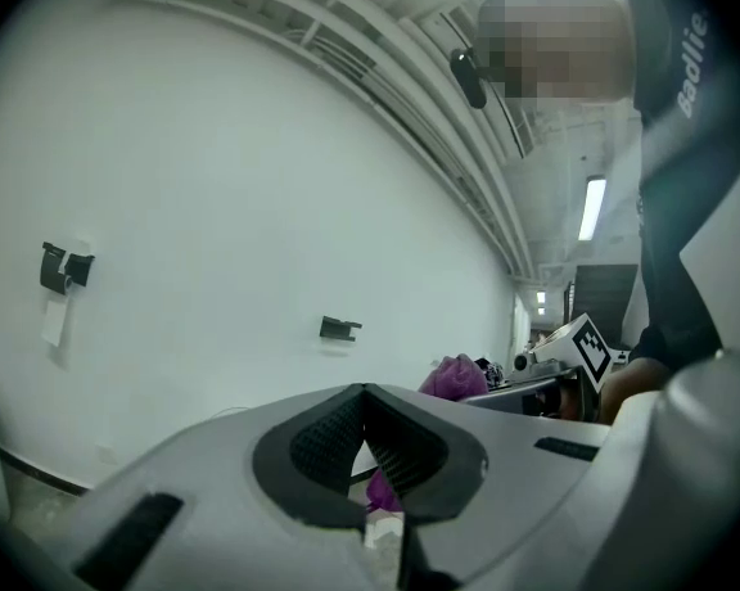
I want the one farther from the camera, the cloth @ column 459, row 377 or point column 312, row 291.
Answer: Point column 312, row 291 is more distant.
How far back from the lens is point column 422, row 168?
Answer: Approximately 1.449 m.
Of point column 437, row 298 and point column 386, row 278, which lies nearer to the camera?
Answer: The nearer one is point column 386, row 278.
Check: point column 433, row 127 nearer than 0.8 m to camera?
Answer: No
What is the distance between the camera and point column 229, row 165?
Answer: Close to 0.582 m.
